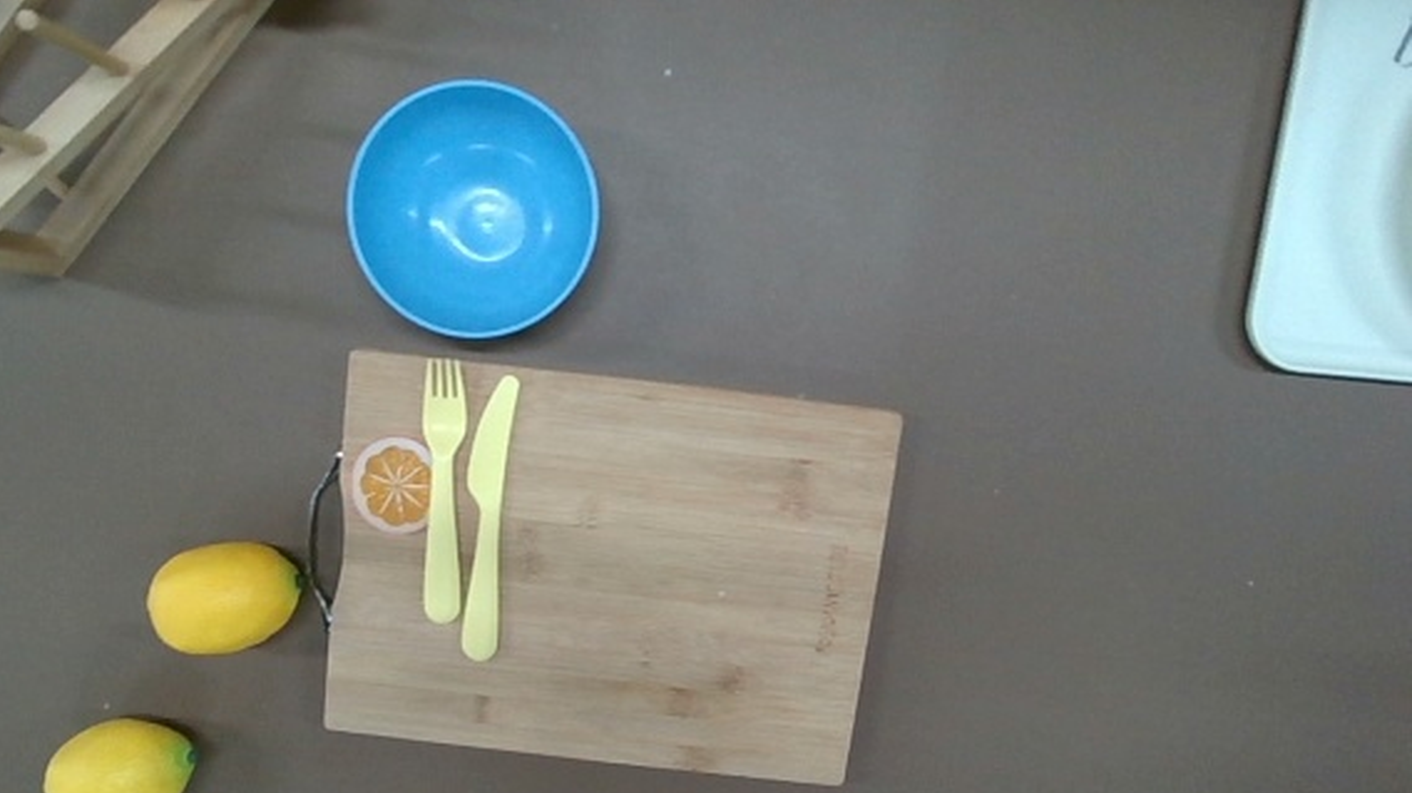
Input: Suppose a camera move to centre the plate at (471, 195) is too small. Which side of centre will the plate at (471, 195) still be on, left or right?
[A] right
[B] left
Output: B
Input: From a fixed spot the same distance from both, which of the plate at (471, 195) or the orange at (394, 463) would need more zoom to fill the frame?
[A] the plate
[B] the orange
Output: B
